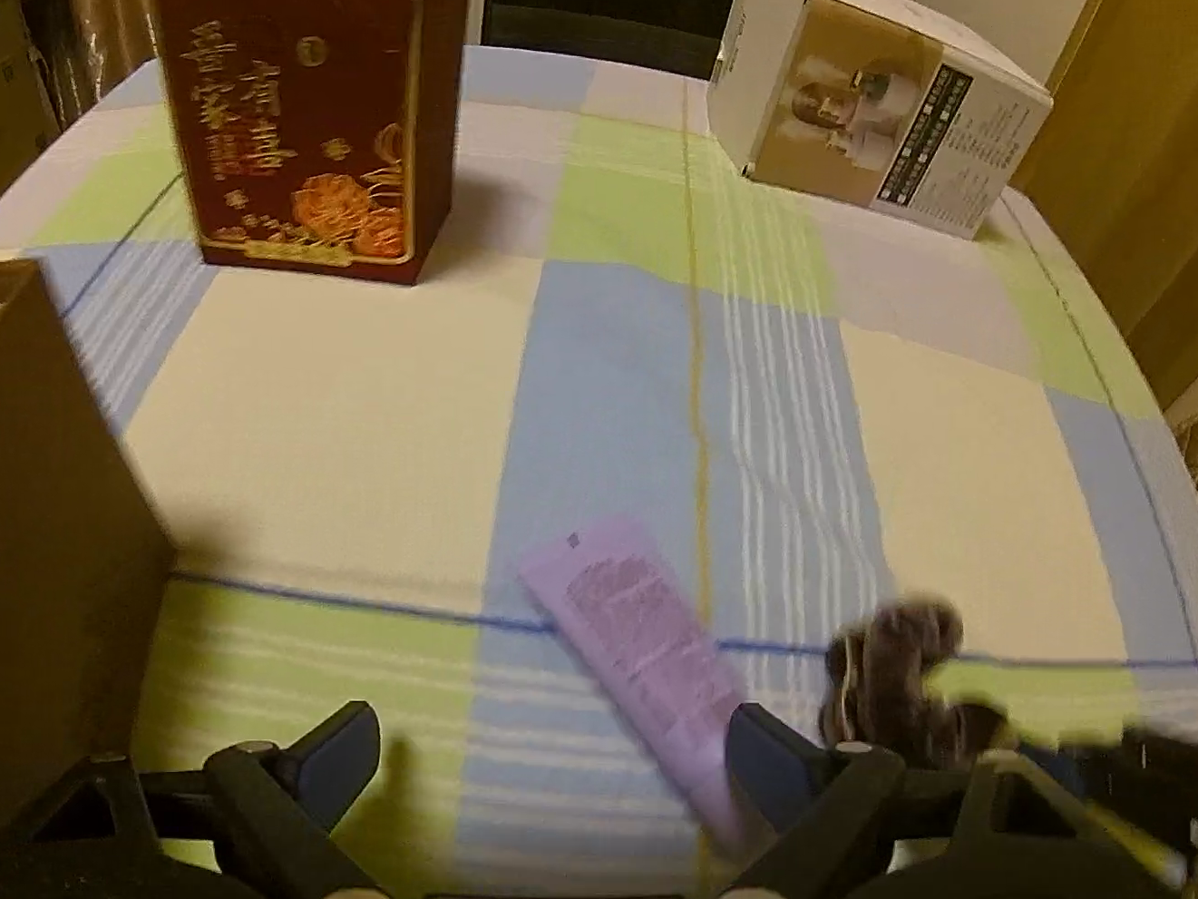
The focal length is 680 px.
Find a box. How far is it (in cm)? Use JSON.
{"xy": [844, 91], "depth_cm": 29.5}
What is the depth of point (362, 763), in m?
0.13
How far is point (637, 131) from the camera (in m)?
0.37
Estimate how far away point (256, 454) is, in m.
0.22
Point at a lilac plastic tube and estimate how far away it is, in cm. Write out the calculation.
Pixel: (603, 581)
Edges: (624, 714), (714, 647)
Apparent size = √((714 − 624)² + (714 − 647)²) = 112 px
True size ≈ 3.2 cm
Depth = focal length × true size ÷ apparent size = 680 × 3.2 ÷ 112 = 19.4 cm
